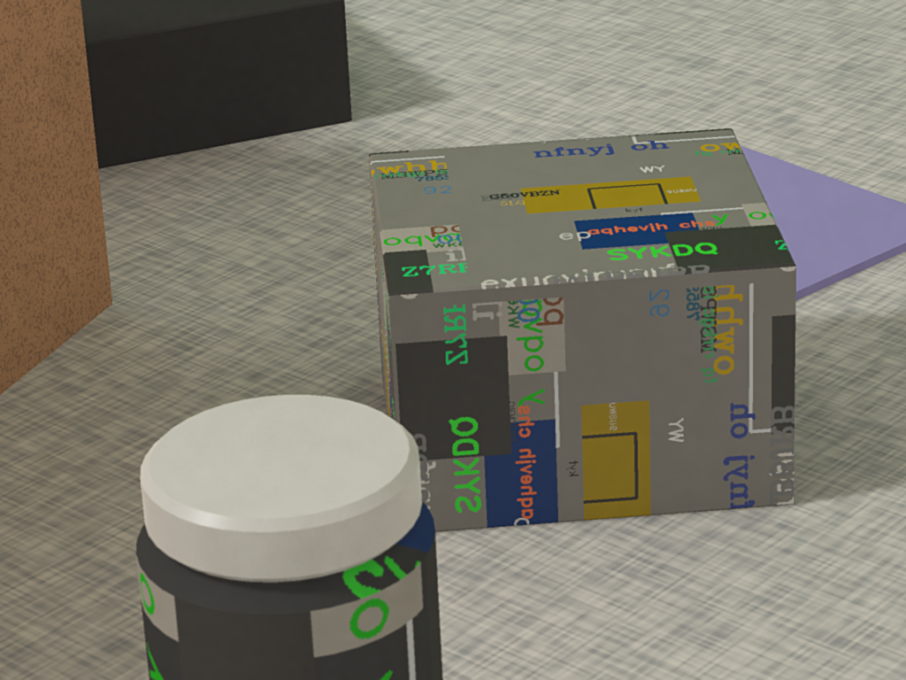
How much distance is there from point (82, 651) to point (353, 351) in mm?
183

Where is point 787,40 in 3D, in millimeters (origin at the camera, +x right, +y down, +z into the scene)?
(134, -120, 1118)

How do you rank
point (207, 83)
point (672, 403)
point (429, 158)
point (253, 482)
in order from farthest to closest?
point (207, 83) → point (429, 158) → point (672, 403) → point (253, 482)

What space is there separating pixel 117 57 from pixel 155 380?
0.186m

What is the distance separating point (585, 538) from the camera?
768mm

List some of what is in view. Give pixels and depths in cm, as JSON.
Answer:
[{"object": "jar", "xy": [287, 546], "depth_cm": 57.0}]

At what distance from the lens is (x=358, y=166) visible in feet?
3.338

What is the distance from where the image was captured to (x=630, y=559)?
2.485ft

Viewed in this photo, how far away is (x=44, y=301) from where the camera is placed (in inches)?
34.63

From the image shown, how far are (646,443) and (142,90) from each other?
12.79 inches

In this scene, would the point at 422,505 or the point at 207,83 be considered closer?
the point at 422,505

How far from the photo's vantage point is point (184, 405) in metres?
0.851

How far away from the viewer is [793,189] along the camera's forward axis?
97.4cm

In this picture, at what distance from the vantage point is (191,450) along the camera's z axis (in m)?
0.597

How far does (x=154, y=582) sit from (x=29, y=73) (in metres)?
0.304

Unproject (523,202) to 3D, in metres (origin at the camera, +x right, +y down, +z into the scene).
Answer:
(0.020, -0.039, 0.793)

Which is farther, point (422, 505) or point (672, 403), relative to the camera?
point (672, 403)

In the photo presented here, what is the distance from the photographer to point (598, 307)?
748 millimetres
